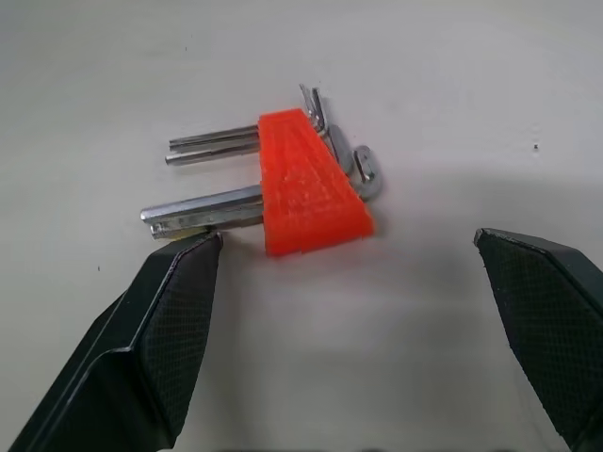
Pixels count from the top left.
(1) By what amount is the point at column 135, row 207 deeper than the point at column 144, row 282? Give it in mm.
Solution: about 37 millimeters
(2) Taking depth into account, what's the distance between the point at column 442, row 243 and the point at column 547, row 330? Give it in mm.
Solution: about 36 millimeters
(3) From the camera's point of view, is the point at column 184, row 276 or the point at column 194, row 148 farther away?
Solution: the point at column 194, row 148
(4) Not the pixel distance, the real one: how far is the point at column 135, row 207 from the point at column 184, row 276? Give it in mm.
Solution: about 41 millimeters
(5) Determine whether the point at column 442, row 243 is positioned farther from the camera than the point at column 547, row 330.
Solution: yep
